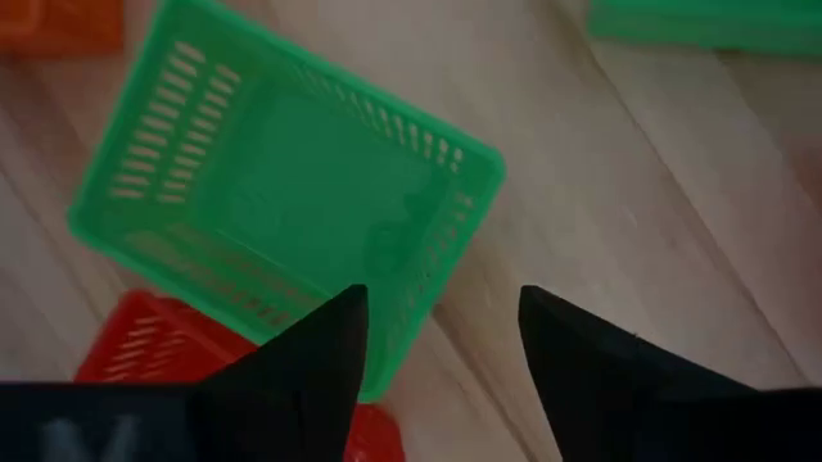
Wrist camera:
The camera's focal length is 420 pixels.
To move the red basket seen at <154, 340> farther from the frame's centre, would a left or right pan of the camera help?
=> Right
To centre the green basket seen at <283, 193> in a zoomed-in view, which direction should the view window pan, right or left?
=> Left
Should a centred tool travel away from or towards the right side of the frame to grab the green basket seen at <283, 193>?
=> Away from
